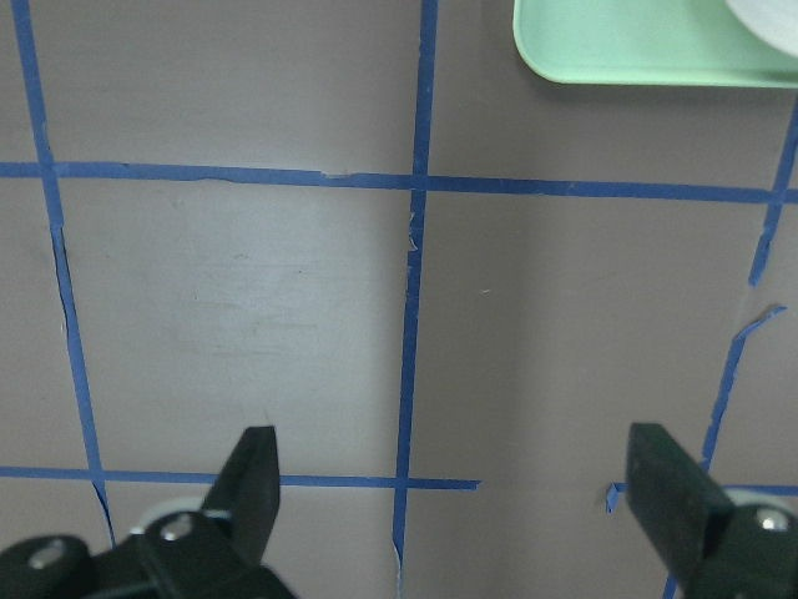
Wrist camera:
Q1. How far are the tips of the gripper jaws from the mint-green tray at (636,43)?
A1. 0.30 m.

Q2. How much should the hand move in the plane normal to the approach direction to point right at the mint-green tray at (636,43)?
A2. Right 0.12 m / up 0.15 m.

